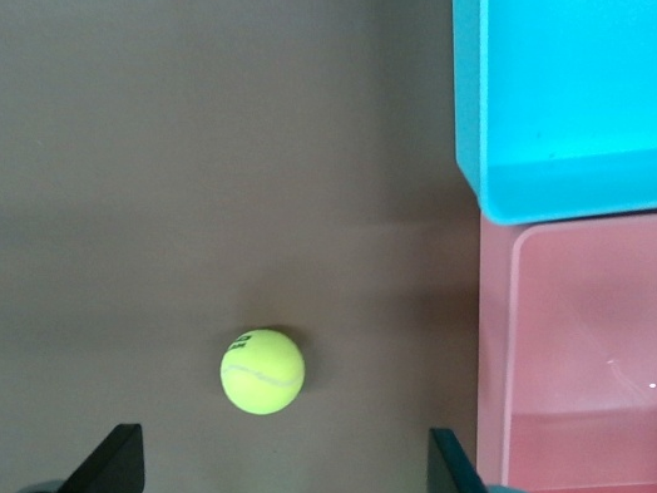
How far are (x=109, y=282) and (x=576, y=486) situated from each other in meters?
0.474

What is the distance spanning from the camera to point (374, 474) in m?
0.465

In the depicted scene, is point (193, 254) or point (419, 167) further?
point (193, 254)

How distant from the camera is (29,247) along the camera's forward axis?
39.0 centimetres

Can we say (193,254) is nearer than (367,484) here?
Yes

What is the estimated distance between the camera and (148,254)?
0.391 m

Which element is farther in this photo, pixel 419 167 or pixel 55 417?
pixel 55 417

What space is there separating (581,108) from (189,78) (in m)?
0.279

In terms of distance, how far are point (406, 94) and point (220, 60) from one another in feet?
0.437

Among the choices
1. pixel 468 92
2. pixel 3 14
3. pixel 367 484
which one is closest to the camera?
pixel 468 92

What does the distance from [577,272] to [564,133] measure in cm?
11.3

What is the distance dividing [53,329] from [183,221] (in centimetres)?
16.0

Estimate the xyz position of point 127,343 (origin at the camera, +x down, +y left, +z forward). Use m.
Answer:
(0.085, 0.177, 0.420)

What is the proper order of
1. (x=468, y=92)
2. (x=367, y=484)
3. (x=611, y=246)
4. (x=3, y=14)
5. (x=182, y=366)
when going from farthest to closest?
(x=367, y=484) → (x=182, y=366) → (x=611, y=246) → (x=3, y=14) → (x=468, y=92)

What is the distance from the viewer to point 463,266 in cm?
39.0

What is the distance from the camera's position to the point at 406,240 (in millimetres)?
383

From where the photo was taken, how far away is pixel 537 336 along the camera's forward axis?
16.15 inches

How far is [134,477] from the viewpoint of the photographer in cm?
14.1

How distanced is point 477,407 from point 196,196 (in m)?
0.306

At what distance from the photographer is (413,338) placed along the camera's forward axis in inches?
16.25

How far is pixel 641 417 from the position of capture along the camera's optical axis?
1.433 ft

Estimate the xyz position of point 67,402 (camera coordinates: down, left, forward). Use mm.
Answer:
(145, 244, 442)

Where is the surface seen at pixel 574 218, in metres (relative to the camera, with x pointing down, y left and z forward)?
(-0.015, -0.131, 0.260)
